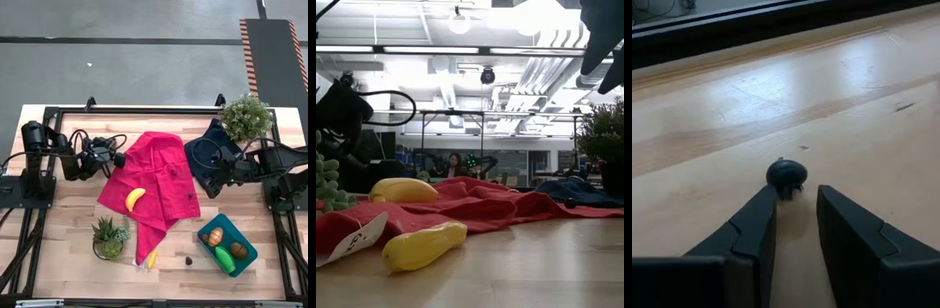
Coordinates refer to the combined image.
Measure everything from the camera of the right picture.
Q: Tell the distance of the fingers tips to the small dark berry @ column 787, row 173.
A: approximately 1.1 cm
